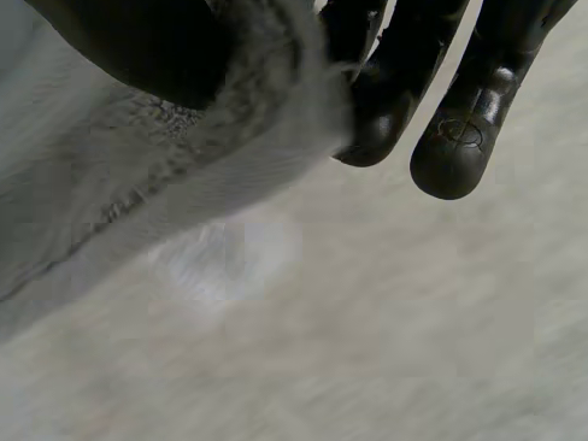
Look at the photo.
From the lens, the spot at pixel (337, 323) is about 57.1 cm away.
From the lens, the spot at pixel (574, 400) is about 60.8 cm away.
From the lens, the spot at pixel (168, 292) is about 54.8 cm away.
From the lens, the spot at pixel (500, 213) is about 59.3 cm away.
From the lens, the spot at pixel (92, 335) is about 53.8 cm away.
